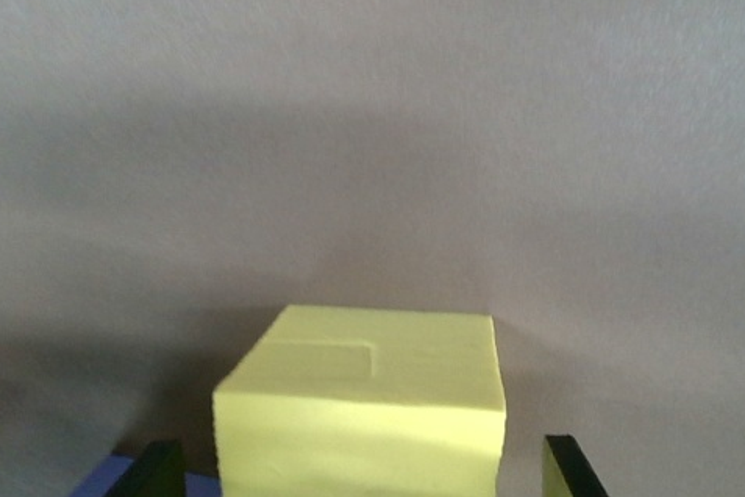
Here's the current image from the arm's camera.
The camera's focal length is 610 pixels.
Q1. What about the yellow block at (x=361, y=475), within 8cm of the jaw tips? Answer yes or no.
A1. Yes

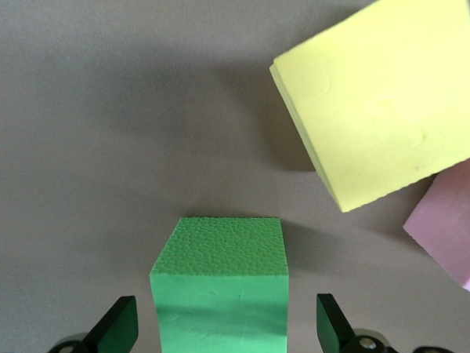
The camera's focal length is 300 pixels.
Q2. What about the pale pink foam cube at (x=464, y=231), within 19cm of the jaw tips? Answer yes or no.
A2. Yes

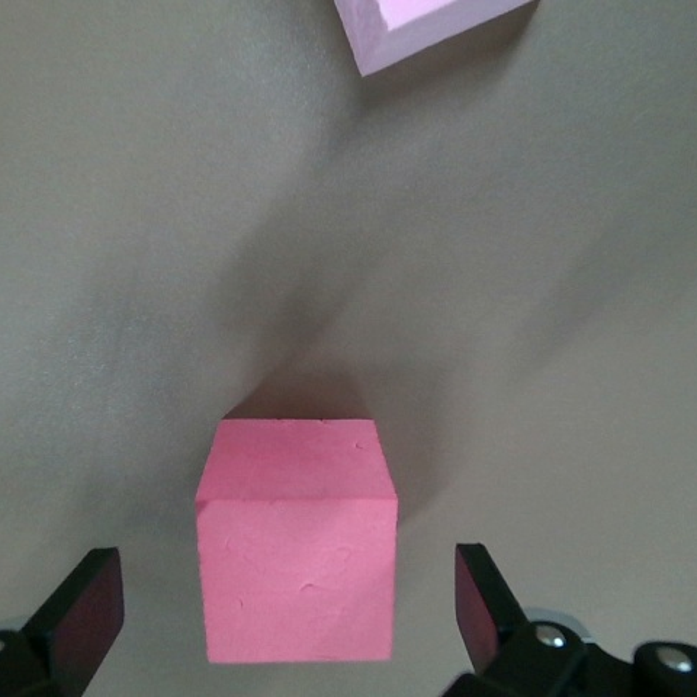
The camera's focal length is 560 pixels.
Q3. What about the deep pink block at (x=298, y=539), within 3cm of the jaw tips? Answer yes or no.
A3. Yes

